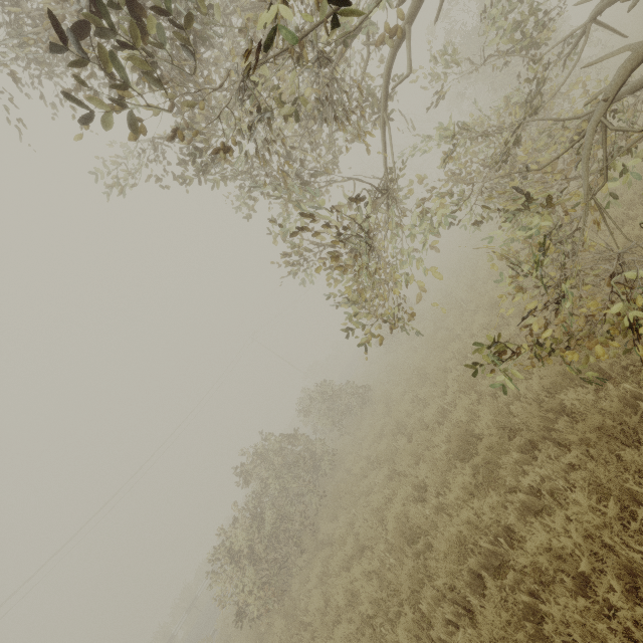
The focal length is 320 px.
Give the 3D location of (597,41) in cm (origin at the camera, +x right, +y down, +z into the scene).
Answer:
(1040, -1055, 1212)

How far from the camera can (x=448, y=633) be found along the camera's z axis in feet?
13.6

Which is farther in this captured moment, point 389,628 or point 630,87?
point 389,628

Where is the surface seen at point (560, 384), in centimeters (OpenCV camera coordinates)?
(365, 96, 492)

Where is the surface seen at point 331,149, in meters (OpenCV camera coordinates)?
(0.18, -3.20, 5.96)

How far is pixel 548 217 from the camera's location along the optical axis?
11.6ft

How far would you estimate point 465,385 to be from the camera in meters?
7.27

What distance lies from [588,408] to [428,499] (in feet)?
11.9

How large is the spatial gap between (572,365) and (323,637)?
22.6 feet

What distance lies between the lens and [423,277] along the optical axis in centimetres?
2495

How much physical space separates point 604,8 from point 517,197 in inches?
96.3

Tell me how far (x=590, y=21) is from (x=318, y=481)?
1444cm

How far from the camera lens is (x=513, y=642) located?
3.21 m

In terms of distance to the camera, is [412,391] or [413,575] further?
[412,391]

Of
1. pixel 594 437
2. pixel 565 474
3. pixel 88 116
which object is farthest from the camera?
pixel 565 474

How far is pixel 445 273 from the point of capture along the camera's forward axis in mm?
16812

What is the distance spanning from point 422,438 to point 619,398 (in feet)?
14.0

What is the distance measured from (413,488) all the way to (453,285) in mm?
9542

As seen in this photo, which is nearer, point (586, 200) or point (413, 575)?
point (586, 200)

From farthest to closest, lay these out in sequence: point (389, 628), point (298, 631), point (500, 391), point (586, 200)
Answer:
point (298, 631) > point (500, 391) > point (389, 628) > point (586, 200)

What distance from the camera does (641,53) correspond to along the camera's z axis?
2.96m

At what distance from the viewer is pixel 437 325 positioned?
1244 centimetres

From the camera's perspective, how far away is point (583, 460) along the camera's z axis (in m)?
3.92
